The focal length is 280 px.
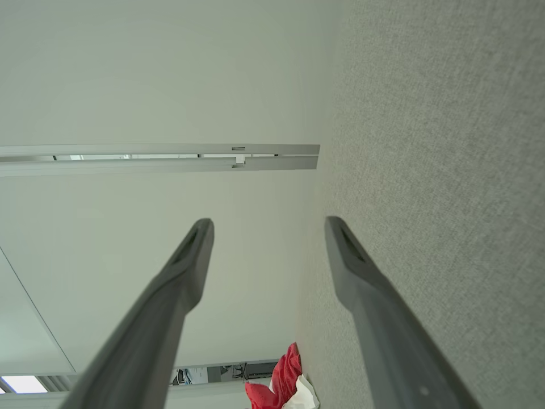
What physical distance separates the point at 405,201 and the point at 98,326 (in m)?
1.272

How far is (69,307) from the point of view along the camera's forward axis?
100.7cm

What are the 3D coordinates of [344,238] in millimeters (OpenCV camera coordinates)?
(25, 12, 99)

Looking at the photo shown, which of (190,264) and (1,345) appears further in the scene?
(1,345)

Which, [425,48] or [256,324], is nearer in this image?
[425,48]

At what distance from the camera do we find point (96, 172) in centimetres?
75.6

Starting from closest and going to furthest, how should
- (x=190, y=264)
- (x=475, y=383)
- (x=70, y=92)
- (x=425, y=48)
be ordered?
1. (x=190, y=264)
2. (x=475, y=383)
3. (x=425, y=48)
4. (x=70, y=92)

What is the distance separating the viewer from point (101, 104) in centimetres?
66.6

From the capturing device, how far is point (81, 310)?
40.25 inches

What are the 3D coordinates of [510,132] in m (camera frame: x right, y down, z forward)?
(0.112, -0.034, 0.133)

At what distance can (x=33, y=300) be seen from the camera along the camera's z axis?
97.0 centimetres

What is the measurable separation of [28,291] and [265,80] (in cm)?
109.3

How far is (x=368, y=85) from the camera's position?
0.277 meters

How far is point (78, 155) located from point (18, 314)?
749 millimetres

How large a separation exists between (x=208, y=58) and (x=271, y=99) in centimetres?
17.7

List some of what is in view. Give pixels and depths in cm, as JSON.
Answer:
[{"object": "garment", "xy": [284, 387], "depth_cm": 54.9}]

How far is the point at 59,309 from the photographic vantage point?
101.1 cm

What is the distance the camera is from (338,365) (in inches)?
14.00
